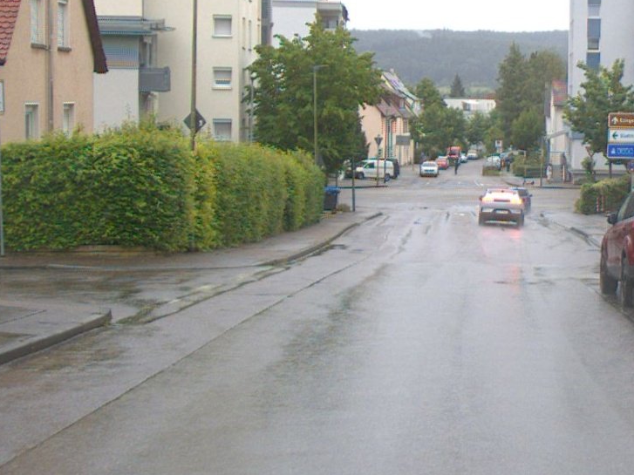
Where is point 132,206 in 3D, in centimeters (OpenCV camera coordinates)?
(-378, -62, 2977)

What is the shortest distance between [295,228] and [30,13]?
52.2 feet

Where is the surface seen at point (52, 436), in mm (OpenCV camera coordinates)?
(-1689, 1218, 9422)

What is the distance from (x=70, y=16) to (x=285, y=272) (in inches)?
539

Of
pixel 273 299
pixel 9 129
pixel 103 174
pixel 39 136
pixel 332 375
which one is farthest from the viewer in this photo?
pixel 39 136

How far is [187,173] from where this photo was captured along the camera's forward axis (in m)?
31.7

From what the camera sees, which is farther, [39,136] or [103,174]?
[39,136]

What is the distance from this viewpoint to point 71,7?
37.9 m

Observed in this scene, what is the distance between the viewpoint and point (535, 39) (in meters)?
50.8

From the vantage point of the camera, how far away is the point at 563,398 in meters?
10.7

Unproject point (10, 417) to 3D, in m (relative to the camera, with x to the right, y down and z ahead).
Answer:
(-2.13, 1.20, 10.30)

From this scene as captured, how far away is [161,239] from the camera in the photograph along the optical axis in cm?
3057

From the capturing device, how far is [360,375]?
12.2m

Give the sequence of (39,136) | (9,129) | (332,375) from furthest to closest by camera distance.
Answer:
1. (39,136)
2. (9,129)
3. (332,375)

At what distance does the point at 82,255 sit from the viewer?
97.1ft

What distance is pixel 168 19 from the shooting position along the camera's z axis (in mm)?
78048

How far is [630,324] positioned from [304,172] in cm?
3397

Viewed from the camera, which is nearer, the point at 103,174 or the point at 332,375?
the point at 332,375

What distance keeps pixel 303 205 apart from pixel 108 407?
3868 centimetres

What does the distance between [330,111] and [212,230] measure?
1695 inches

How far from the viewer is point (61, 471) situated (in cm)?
828

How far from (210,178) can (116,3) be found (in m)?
44.9

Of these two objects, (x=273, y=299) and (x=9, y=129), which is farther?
(x=9, y=129)
